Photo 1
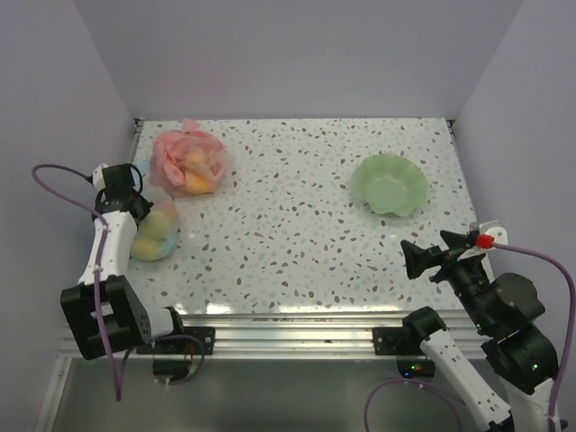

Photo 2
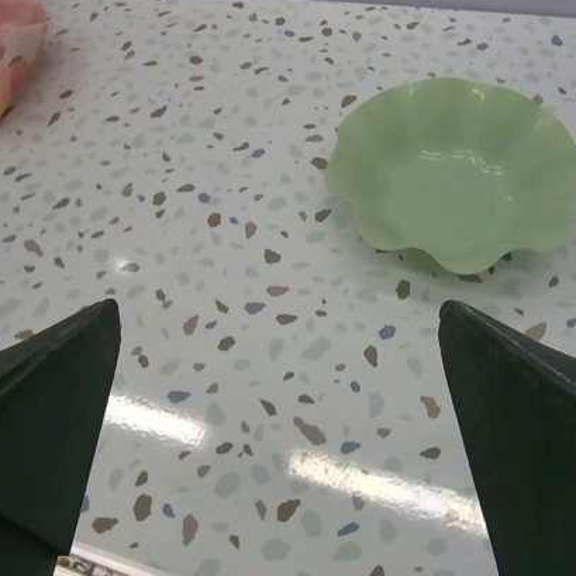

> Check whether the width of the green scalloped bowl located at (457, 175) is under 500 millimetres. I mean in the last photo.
Yep.
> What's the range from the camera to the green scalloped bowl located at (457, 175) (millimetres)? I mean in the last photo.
561 millimetres.
